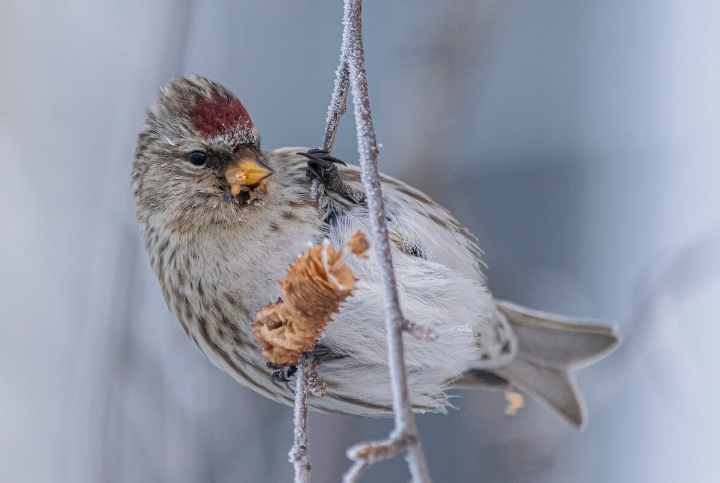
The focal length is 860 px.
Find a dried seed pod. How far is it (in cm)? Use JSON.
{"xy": [307, 301], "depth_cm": 14.5}
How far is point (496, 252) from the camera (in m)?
0.237
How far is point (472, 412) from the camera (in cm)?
24.7
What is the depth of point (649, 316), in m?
0.225
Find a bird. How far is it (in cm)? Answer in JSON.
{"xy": [282, 219], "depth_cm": 18.4}
